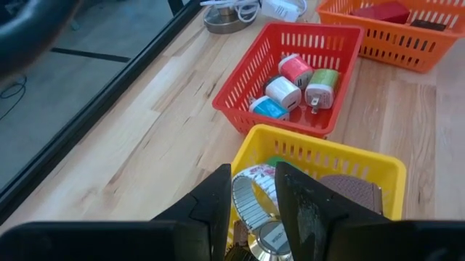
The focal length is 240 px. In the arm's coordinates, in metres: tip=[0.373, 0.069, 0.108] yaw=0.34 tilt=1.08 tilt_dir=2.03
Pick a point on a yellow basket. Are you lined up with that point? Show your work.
Yellow basket: at (323, 158)
Where the gripper would land if lowered straight down: (272, 229)
Error right in the picture ≈ 0.046 m
Error up in the picture ≈ 0.050 m
Picture right, in the arm's axes = (cos(yaw), sin(yaw)) = (cos(0.34), sin(0.34)) = (0.943, 0.333)
Picture up, in the arm's axes = (-sin(yaw), cos(yaw)) = (-0.333, 0.943)
Move = error right · picture right + error up · picture up = 0.046 · (0.943, 0.333) + 0.050 · (-0.333, 0.943) = (0.027, 0.062) m
New position = tip + move = (0.373, 0.069) + (0.027, 0.062) = (0.400, 0.131) m
Length of the move = √(0.027² + 0.062²) = 0.068 m
Lined up (within 0.02 m)? 0.068 ≥ 0.02, so no
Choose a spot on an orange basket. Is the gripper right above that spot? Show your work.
Orange basket: at (410, 47)
Where the gripper would land if lowered straight down: (272, 229)
Error right in the picture ≈ 0.167 m
Error up in the picture ≈ 0.176 m
Picture right, in the arm's axes = (cos(yaw), sin(yaw)) = (cos(0.34), sin(0.34)) = (0.943, 0.333)
Picture up, in the arm's axes = (-sin(yaw), cos(yaw)) = (-0.333, 0.943)
Move = error right · picture right + error up · picture up = 0.167 · (0.943, 0.333) + 0.176 · (-0.333, 0.943) = (0.099, 0.222) m
New position = tip + move = (0.373, 0.069) + (0.099, 0.222) = (0.472, 0.291) m
Length of the move = √(0.099² + 0.222²) = 0.243 m
Lined up (within 0.02 m)? 0.243 ≥ 0.02, so no
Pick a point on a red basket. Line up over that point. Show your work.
Red basket: at (327, 43)
Where the gripper would land if lowered straight down: (272, 229)
Error right in the picture ≈ 0.088 m
Error up in the picture ≈ 0.203 m
Picture right, in the arm's axes = (cos(yaw), sin(yaw)) = (cos(0.34), sin(0.34)) = (0.943, 0.333)
Picture up, in the arm's axes = (-sin(yaw), cos(yaw)) = (-0.333, 0.943)
Move = error right · picture right + error up · picture up = 0.088 · (0.943, 0.333) + 0.203 · (-0.333, 0.943) = (0.015, 0.221) m
New position = tip + move = (0.373, 0.069) + (0.015, 0.221) = (0.388, 0.290) m
Length of the move = √(0.015² + 0.221²) = 0.222 m
Lined up to begin with (within 0.02 m)? 0.222 ≥ 0.02, so no
